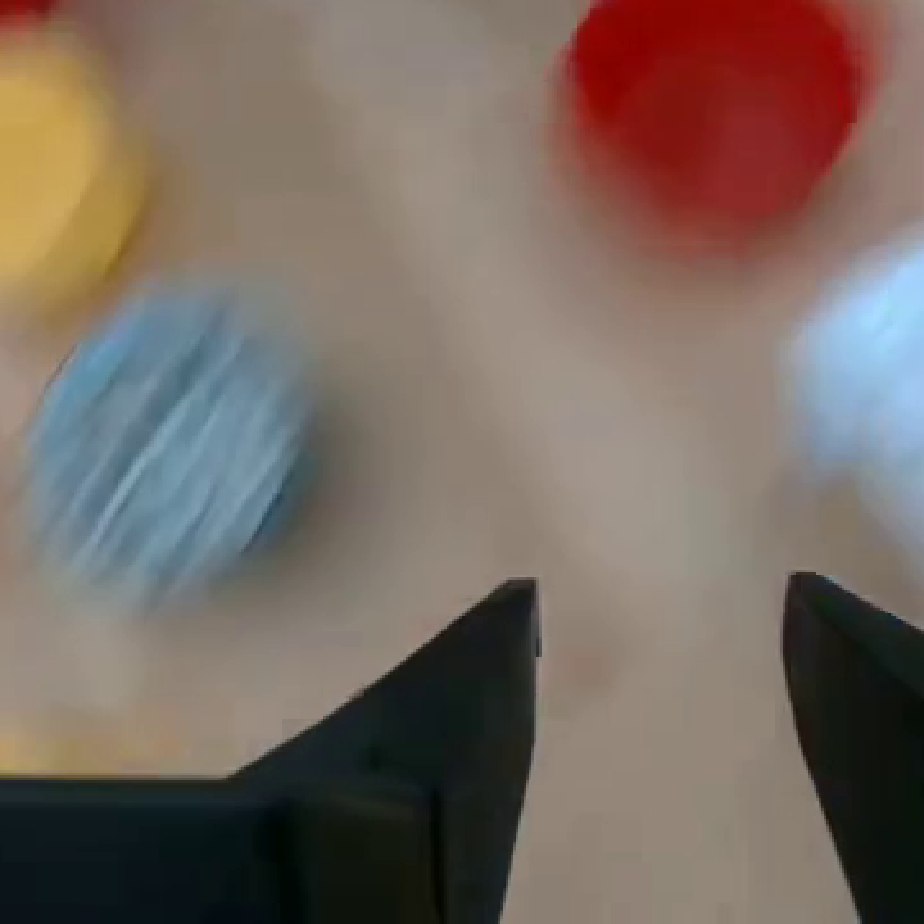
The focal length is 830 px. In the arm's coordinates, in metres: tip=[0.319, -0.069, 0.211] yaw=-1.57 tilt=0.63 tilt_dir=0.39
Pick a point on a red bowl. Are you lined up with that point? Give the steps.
Red bowl: at (719, 85)
Spot straight below the gripper: (753, 634)
Error right in the image ≈ -0.003 m
Error up in the image ≈ 0.224 m
Image right, in the arm's axes = (cos(yaw), sin(yaw)) = (cos(-1.57), sin(-1.57)) = (0.001, -1.000)
Image up, in the arm's axes = (-sin(yaw), cos(yaw)) = (1.000, 0.001)
Move = error right · image right + error up · image up = -0.003 · (0.001, -1.000) + 0.224 · (1.000, 0.001) = (0.224, 0.003) m
New position = tip + move = (0.319, -0.069) + (0.224, 0.003) = (0.543, -0.066) m
Distance to move = √(0.224² + 0.003²) = 0.224 m
Lined up (within 0.02 m)? 0.224 ≥ 0.02, so no
